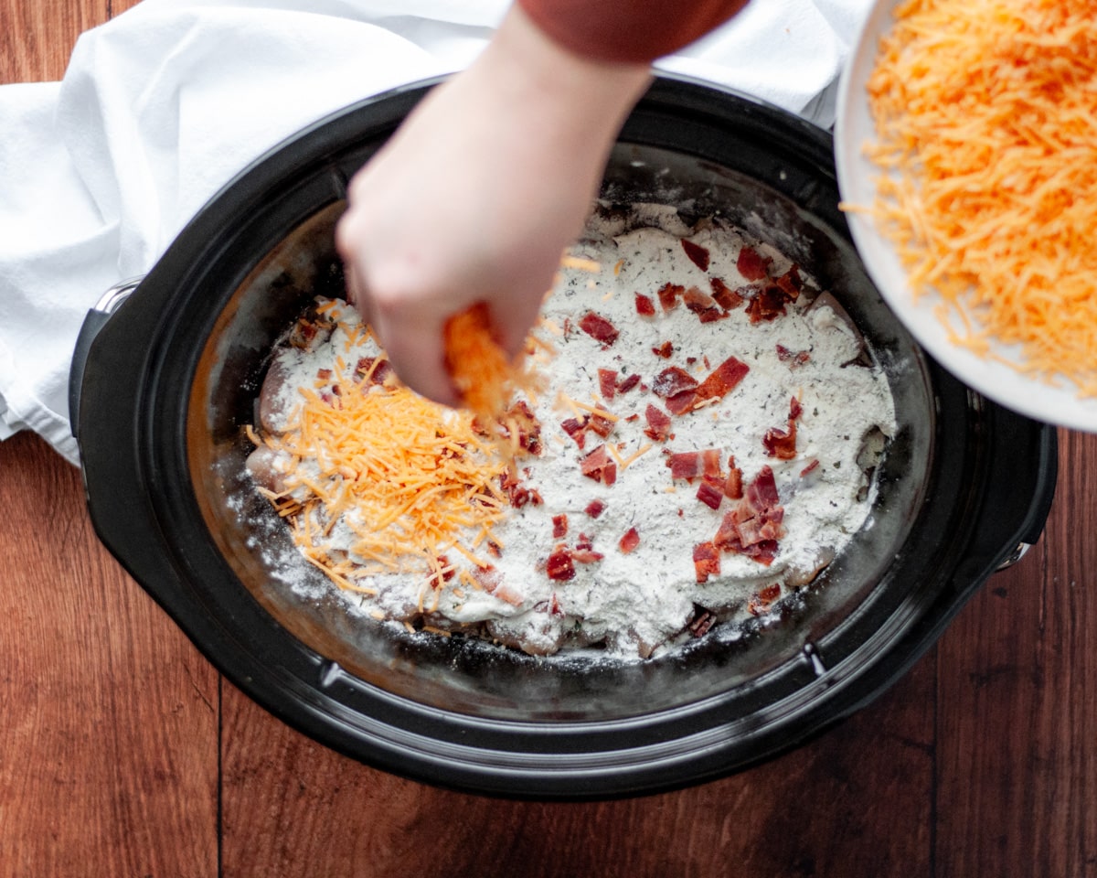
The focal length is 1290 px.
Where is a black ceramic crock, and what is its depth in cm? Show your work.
Pixel: (481, 690)
Edge pixels: (79, 433), (1033, 539)
Size in the image = √((1033 - 79)² + (539 - 433)²) = 960 px
Real size ≈ 37.5 cm
Depth = focal length × real size / size in the image = 1290 × 37.5 / 960 = 50.4 cm
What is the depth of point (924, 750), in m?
0.58
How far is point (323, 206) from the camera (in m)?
0.50
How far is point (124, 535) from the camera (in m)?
0.49
